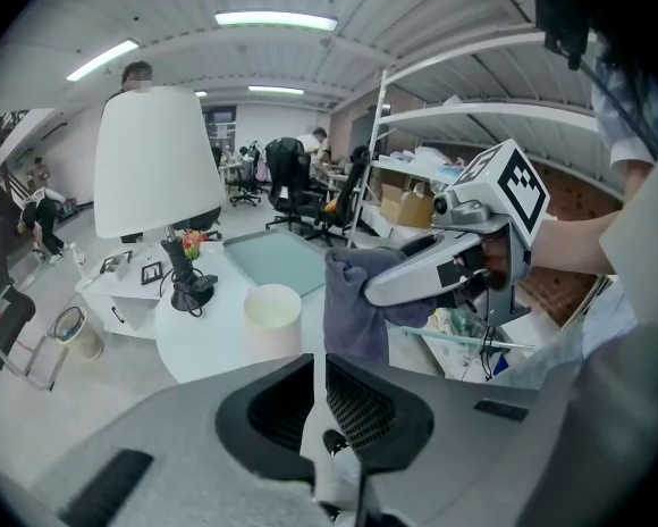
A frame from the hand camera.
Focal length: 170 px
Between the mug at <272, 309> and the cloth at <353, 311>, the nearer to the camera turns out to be the cloth.
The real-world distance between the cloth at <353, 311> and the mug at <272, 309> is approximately 13.0 centimeters.
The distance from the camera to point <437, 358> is 80.3 centimeters.
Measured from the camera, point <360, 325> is 15.1 centimeters away.
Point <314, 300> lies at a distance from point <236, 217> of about 250.5 centimeters.
